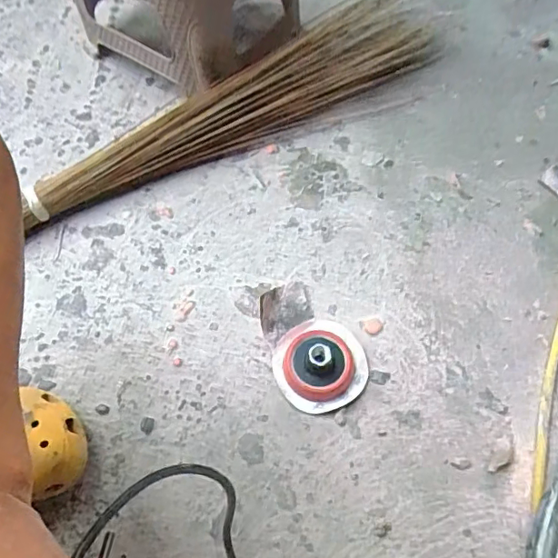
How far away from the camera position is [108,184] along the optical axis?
2.047 ft

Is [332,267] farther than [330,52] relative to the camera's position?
No

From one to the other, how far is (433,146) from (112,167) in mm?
407

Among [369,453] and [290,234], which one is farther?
[290,234]

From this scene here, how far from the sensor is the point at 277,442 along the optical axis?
1.631ft

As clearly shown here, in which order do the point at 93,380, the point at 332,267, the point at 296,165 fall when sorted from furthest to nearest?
the point at 296,165, the point at 332,267, the point at 93,380

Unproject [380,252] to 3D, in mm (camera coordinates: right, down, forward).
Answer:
(115, -30, 593)

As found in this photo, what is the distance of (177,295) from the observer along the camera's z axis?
567 millimetres

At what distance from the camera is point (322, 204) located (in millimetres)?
621

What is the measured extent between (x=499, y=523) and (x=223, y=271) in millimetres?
361

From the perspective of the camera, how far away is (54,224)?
605 millimetres

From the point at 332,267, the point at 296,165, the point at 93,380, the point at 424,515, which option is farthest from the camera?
the point at 296,165

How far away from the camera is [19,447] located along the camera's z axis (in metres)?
0.22

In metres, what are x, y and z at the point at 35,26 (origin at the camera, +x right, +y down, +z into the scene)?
(-0.350, -0.364, 0.752)

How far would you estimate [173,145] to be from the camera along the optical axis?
645 millimetres

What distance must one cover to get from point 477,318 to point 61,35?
2.220 ft

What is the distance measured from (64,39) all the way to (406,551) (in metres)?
0.77

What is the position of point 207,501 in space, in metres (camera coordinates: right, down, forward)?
(-0.064, 0.200, 0.470)

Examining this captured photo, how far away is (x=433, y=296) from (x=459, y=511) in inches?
8.39

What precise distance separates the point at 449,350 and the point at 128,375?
1.077 feet

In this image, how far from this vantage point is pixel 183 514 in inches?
18.37

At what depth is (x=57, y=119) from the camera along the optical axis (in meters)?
0.69

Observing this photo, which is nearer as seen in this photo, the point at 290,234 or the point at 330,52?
the point at 290,234
